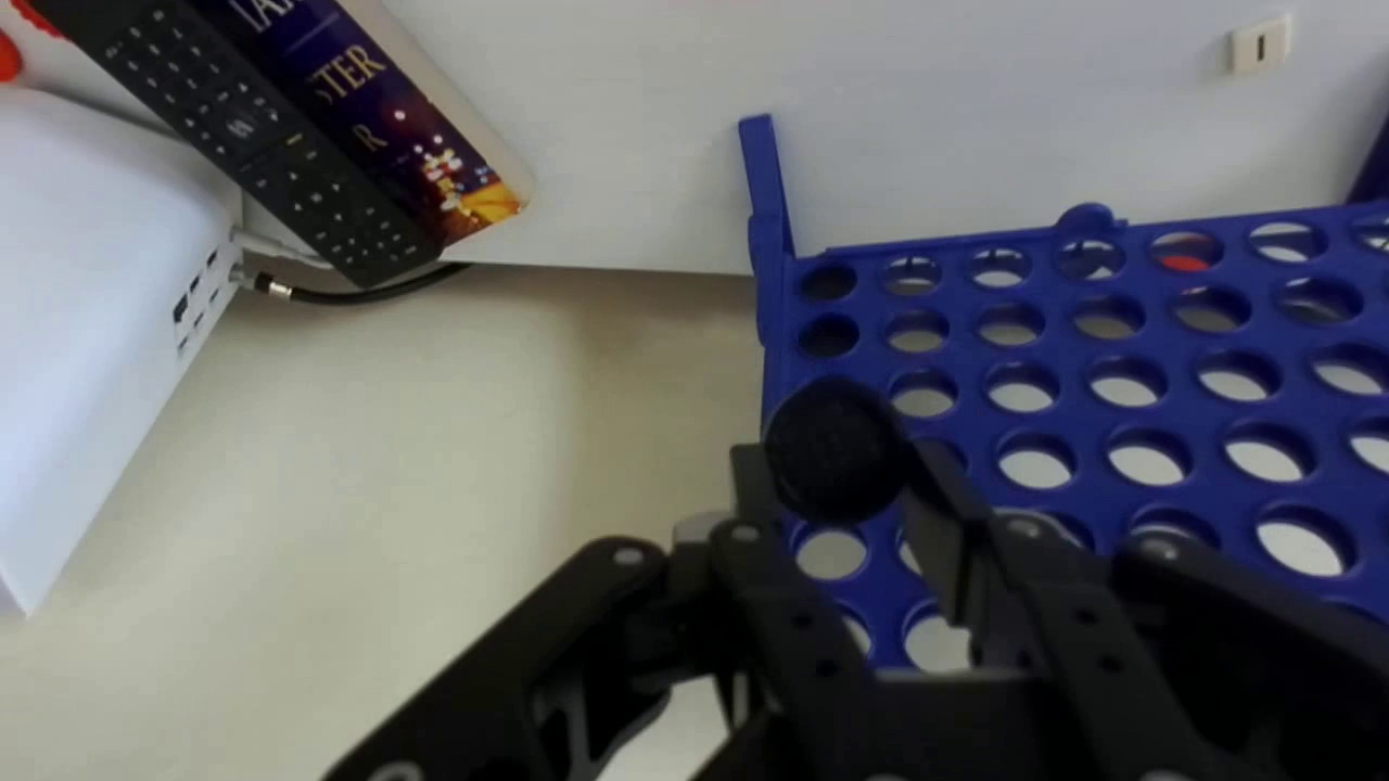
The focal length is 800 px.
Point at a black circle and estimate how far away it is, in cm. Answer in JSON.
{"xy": [835, 448], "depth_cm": 16.9}
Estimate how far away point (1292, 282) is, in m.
0.284
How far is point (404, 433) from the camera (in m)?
0.416
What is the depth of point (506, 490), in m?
0.390
